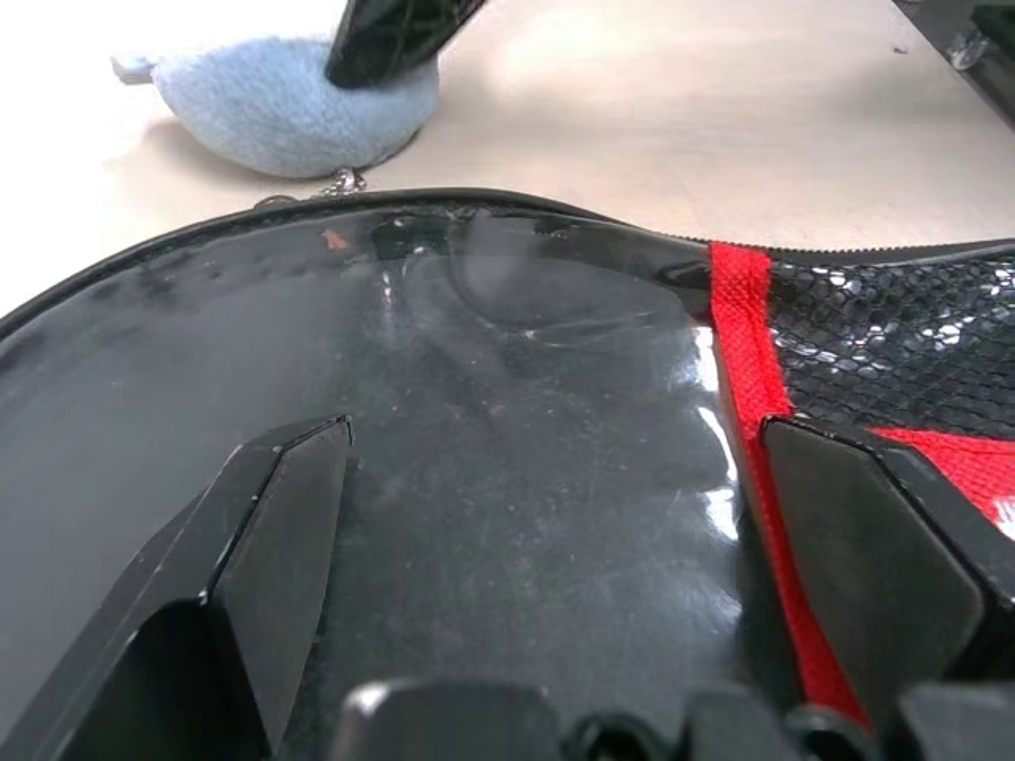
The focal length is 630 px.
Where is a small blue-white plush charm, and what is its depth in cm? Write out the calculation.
Location: (256, 99)
Endpoints: (170, 107), (435, 107)
Apparent size = 435 - 170 = 265 px
Actual size: about 7.7 cm
Distance = focal length * actual size / apparent size = 630 * 7.7 / 265 = 18.3 cm
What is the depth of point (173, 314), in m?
0.129
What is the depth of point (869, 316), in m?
0.117
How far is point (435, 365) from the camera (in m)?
0.122
